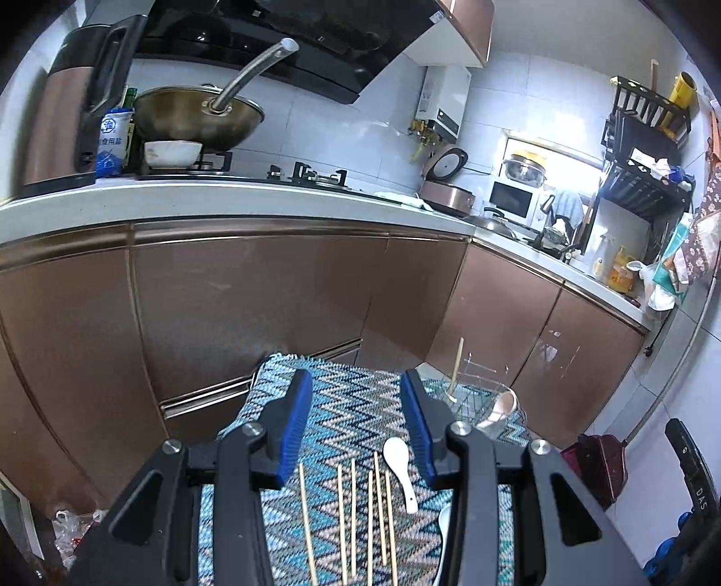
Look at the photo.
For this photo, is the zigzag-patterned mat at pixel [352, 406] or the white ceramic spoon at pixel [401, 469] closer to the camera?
white ceramic spoon
